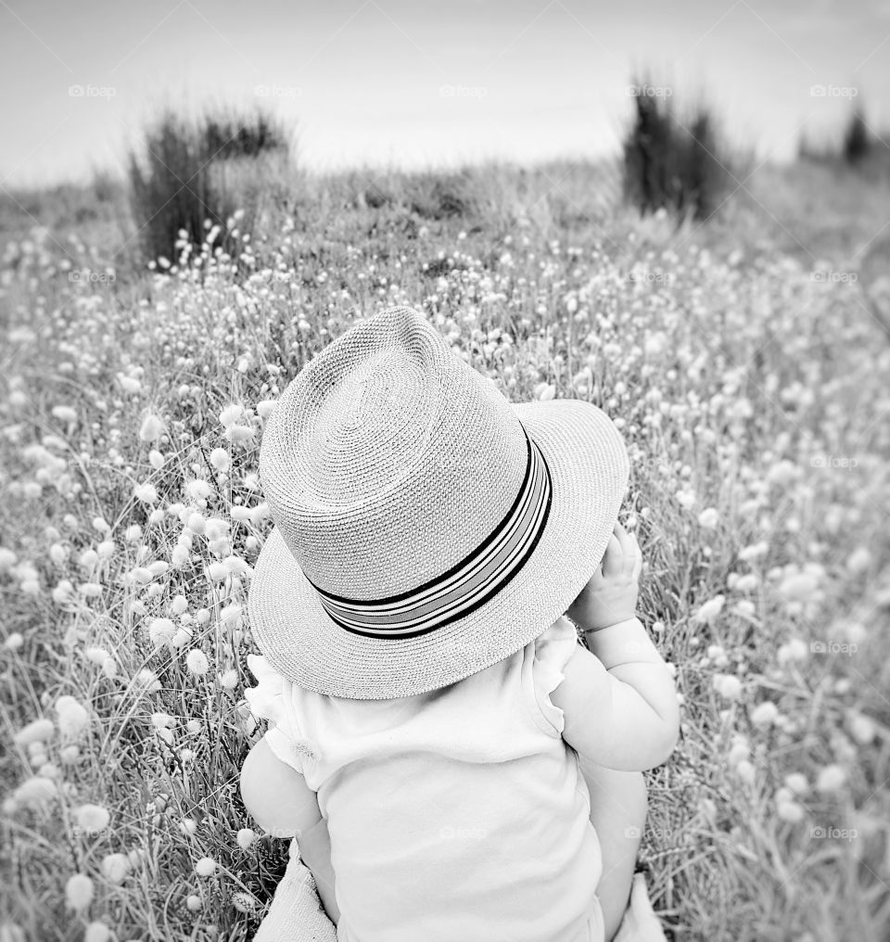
[request] For my lab report, what is the width of the straw fedora hat?
[reply] about 270 mm
[request] how wide the hat crown is?
[reply] about 168 mm
[request] How far from the camera would you say the hat brim is?
[reply] about 822 mm
